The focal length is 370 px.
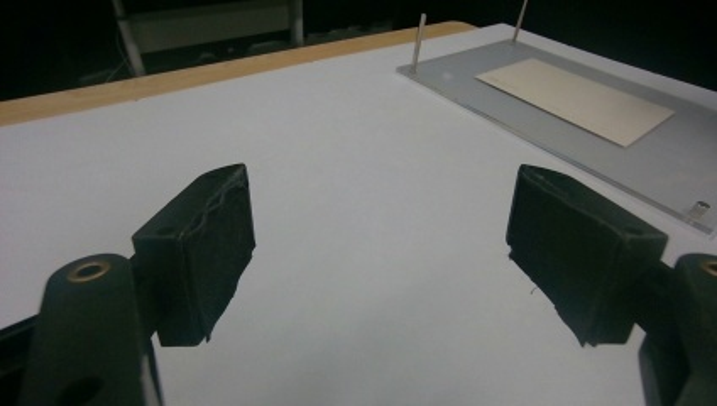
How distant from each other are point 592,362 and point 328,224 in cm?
16.5

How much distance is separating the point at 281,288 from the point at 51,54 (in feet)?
5.64

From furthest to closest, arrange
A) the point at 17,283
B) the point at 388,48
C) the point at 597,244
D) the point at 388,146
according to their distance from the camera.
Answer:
the point at 388,48 → the point at 388,146 → the point at 17,283 → the point at 597,244

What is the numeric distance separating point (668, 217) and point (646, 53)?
60.9 cm

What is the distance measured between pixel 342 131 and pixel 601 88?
0.36 meters

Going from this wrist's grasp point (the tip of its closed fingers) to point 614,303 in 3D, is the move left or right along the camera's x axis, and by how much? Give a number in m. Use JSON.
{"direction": "right", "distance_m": 0.049}

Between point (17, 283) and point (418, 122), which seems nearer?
point (17, 283)

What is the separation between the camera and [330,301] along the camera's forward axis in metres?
0.20

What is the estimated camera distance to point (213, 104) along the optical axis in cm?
35.8

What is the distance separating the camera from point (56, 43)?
1392 mm

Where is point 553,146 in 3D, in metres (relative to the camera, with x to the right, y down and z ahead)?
(0.184, -0.054, 0.345)

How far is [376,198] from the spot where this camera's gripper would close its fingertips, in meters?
0.16

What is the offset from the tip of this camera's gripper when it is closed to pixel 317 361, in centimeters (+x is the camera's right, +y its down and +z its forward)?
(-2.5, 8.0, 6.7)

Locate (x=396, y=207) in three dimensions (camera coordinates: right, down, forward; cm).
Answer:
(2.7, 0.3, 26.4)

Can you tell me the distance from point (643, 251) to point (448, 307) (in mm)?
140

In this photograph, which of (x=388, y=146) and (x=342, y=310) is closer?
(x=342, y=310)

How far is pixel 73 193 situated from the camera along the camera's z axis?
0.25 metres

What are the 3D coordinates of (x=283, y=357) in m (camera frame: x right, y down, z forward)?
(-0.036, 0.073, 0.174)

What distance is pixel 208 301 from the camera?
0.257ft

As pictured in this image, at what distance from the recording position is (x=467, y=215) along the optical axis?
262 millimetres

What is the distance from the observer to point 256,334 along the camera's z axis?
18.2cm

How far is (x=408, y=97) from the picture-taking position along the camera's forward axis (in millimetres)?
402

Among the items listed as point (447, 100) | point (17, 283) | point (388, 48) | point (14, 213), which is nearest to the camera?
point (17, 283)

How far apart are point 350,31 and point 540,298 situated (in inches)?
105.04

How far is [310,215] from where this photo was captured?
25.0 cm

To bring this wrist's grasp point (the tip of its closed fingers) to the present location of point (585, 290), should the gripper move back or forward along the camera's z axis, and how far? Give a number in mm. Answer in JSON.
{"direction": "back", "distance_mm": 27}

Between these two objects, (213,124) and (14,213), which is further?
(213,124)
